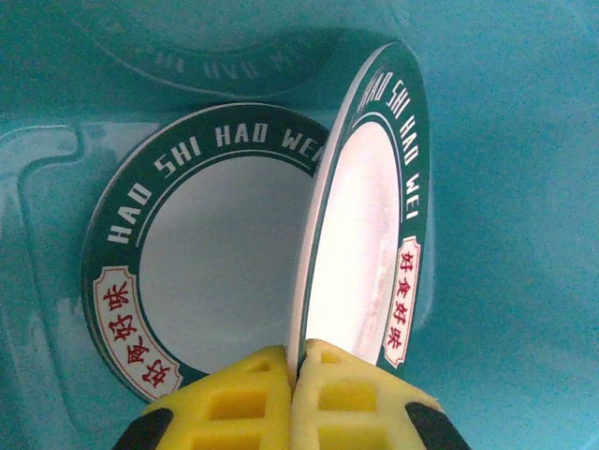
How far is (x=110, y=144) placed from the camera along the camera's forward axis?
179mm

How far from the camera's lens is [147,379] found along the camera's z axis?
0.617 ft

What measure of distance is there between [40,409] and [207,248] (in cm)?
11.1

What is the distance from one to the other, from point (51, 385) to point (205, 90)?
0.539 ft

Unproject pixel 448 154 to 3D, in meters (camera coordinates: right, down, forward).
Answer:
(0.114, -0.053, 0.273)

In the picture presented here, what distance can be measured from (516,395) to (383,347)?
9.9cm

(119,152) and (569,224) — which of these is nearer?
(119,152)

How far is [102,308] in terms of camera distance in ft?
0.567

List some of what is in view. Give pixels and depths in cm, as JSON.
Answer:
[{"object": "bin", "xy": [515, 187], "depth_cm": 24.0}, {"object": "held plate", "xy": [360, 244], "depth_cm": 17.2}, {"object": "flat plate", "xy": [215, 253], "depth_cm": 20.4}]

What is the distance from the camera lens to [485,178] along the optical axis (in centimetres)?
25.5

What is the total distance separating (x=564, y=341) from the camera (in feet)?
0.743

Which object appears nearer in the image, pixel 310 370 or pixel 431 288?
pixel 310 370

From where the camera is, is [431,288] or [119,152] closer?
[119,152]

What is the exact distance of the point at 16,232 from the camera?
16.4 centimetres

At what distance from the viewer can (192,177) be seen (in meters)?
0.190

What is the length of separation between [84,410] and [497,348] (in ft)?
0.846

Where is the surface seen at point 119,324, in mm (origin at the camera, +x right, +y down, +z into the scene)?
(-86, 48, 179)

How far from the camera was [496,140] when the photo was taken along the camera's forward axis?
24.0 cm
